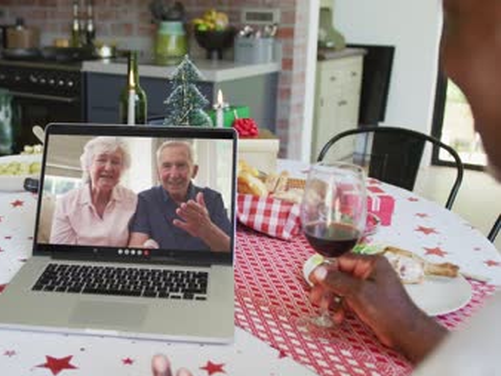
Is the separation between the white plate seen at <423, 292> and the camera under 2.4 feet? (Y/N) -> N
Less than 4 feet between the lens and the laptop? (Y/N) -> N
So how far away from us is the laptop keyboard in this picture? Roughly is fine. Tell me briefly. -> Looks like 5 feet.
How far does the spot at <356, 276> lie from the point of view of this shot? Roughly is fine. Tell me briefly. -> Roughly 5 feet.
Quick sanity check: the spot at <223, 283> more than 2.9 feet out from the camera? (Y/N) -> Y
how far away is the spot at <242, 333> from the camera in this shot
Roughly is fine. Tell me briefly. -> Roughly 5 feet from the viewpoint.
How far does the camera sit from the spot at <143, 210>? Roughly is fine. Answer in a sentence. -> The depth is 6 feet.
